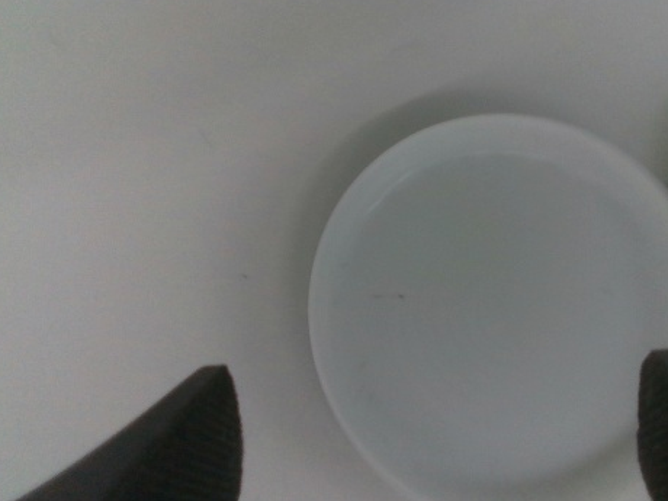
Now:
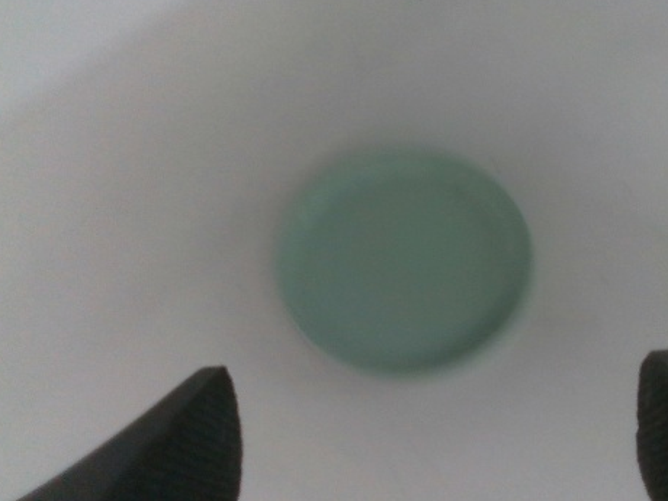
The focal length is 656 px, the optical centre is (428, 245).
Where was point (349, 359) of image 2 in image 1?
[383, 424]
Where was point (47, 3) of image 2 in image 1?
out of view
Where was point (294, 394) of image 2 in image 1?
[280, 454]
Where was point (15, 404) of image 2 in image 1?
out of view
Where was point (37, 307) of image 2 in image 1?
out of view
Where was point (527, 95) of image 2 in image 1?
out of view
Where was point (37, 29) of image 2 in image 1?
out of view
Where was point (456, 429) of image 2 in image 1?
out of view
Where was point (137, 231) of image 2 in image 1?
[80, 74]
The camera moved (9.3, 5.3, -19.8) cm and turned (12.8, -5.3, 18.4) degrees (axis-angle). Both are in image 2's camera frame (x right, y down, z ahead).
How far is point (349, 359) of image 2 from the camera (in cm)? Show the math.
In image 1: (383, 424)
Lens distortion: small
Corrected for the turn = (383, 424) rotated by (-12.8, 5.3, -18.4) degrees = (531, 588)
Disparity in y = 588 − 359 = 229 px
Pixels from centre = 588 − 245 = 343 px
Depth = (focal length × move down − pixels from centre × move ahead) / disparity = (656 × 5.3 − 343 × (-19.8)) / 229 = (3476.8 − (-6791.4)) / 229 = 10268.2 / 229 = 44.8 cm
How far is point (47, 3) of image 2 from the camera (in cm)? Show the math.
In image 1: out of view, so can't triangulate
Estimated depth ≈ 55.0 cm
